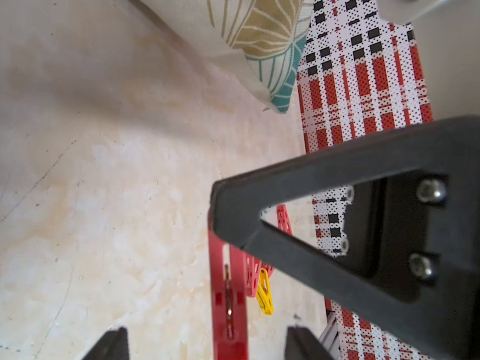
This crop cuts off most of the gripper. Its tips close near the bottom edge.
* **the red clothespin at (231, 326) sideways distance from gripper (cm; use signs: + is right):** 1.0
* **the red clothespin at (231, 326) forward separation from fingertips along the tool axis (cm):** 1.3
